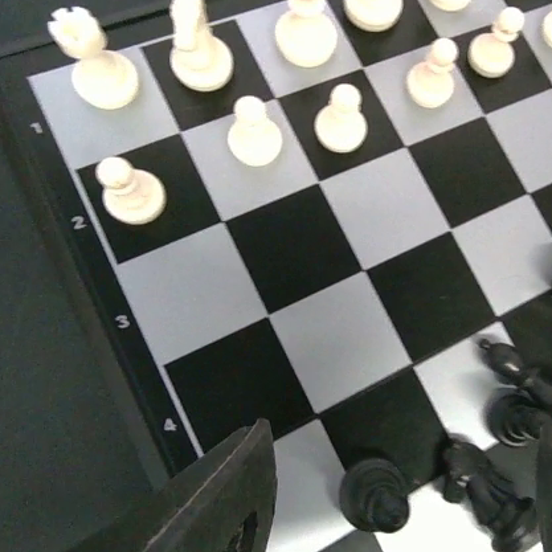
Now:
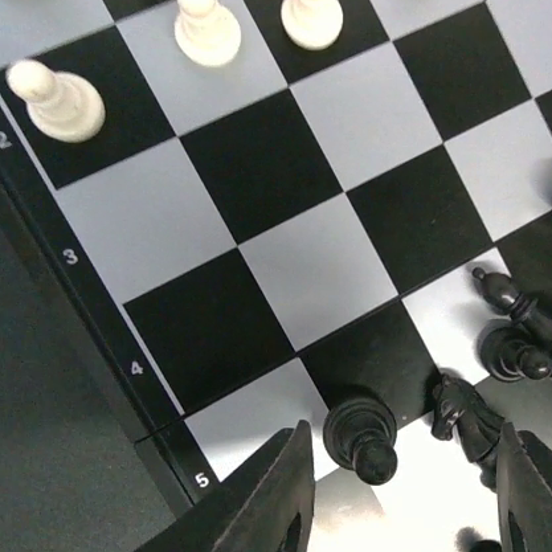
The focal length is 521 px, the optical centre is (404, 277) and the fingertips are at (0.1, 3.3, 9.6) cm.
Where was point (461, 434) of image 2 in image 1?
[471, 497]
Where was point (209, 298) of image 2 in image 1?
[240, 362]
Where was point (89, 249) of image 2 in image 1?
[139, 316]
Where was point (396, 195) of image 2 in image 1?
[410, 274]
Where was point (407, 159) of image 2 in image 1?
[419, 243]
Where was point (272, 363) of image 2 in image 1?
[293, 424]
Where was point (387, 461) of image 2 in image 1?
[400, 508]
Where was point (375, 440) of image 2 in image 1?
[388, 489]
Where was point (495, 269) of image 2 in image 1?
[500, 340]
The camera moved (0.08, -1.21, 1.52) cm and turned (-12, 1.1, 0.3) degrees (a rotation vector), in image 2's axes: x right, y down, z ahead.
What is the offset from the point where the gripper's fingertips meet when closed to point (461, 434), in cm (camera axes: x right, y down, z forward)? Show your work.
In image 1: (471, 497)
Lens distortion: small
Corrected for the turn = (471, 497) rotated by (12, -1.1, -0.3) degrees = (458, 377)
Parallax in y = 377 − 434 = -57 px
Pixels from centre = 377 − 277 = 100 px
Depth = (focal length × move down − pixels from centre × move ahead) ÷ parallax = (521 × (-1.21) − 100 × 1.52) ÷ (-57) = (-630.41 − 152) ÷ (-57) = -782.41 ÷ (-57) = 13.7 cm
Right of the camera = (x − centre x) × depth ÷ focal length = (461 − 404) × 13.7 ÷ 521 = 1.5 cm
Down from the camera = (y − centre y) × depth ÷ focal length = (434 − 277) × 13.7 ÷ 521 = 4.1 cm
Offset = (right, down, depth) − fingertips = (1.5, 4.1, 13.7) − (0.1, 3.3, 9.6) = (1.4, 0.8, 4.1) cm
Would closing now pinch that exact spot? no
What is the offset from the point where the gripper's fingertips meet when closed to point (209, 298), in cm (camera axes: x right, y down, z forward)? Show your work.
In image 1: (240, 362)
Lens distortion: small
Corrected for the turn = (240, 362) rotated by (12, -1.1, -0.3) degrees = (231, 253)
Parallax in y = 253 − 298 = -45 px
Pixels from centre = 253 − 277 = -24 px
Depth = (focal length × move down − pixels from centre × move ahead) ÷ parallax = (521 × (-1.21) − (-24) × 1.52) ÷ (-45) = (-630.41 − (-36.48)) ÷ (-45) = -593.93 ÷ (-45) = 13.2 cm
Right of the camera = (x − centre x) × depth ÷ focal length = (209 − 404) × 13.2 ÷ 521 = -4.9 cm
Down from the camera = (y − centre y) × depth ÷ focal length = (298 − 277) × 13.2 ÷ 521 = 0.5 cm
Offset = (right, down, depth) − fingertips = (-4.9, 0.5, 13.2) − (0.1, 3.3, 9.6) = (-5.0, -2.8, 3.6) cm
Would closing now pinch that exact spot? no
